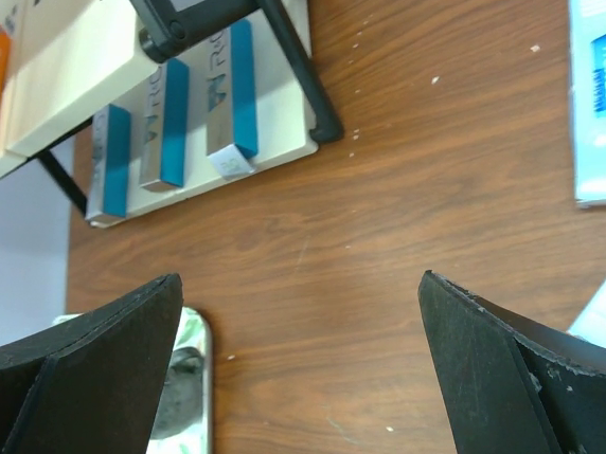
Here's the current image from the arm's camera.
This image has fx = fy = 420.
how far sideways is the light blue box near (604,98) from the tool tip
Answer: 20.8 cm to the right
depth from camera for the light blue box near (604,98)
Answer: ~28.2 cm
